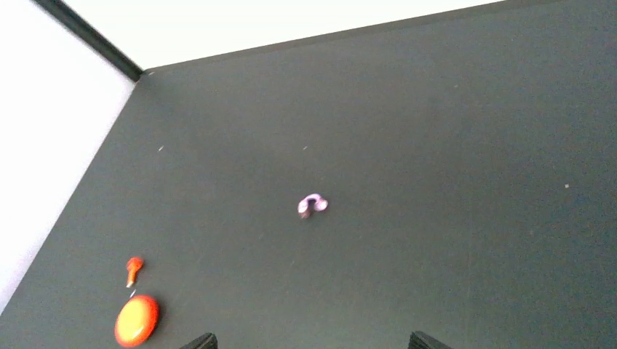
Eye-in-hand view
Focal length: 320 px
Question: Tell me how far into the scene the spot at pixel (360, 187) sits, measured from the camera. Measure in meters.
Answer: 0.321

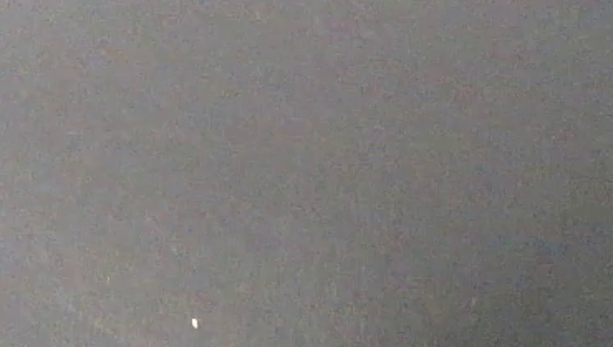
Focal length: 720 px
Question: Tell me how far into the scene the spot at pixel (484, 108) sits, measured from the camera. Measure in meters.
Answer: 0.148

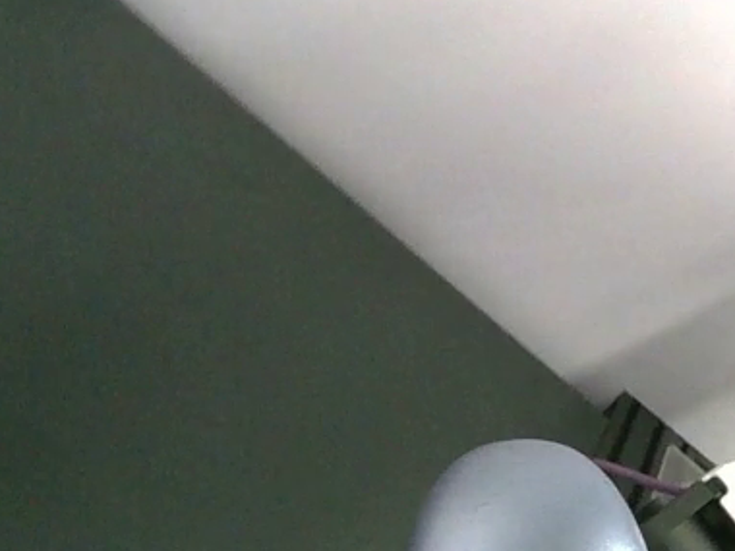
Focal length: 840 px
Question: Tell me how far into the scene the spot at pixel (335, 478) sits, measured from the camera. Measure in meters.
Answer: 0.541

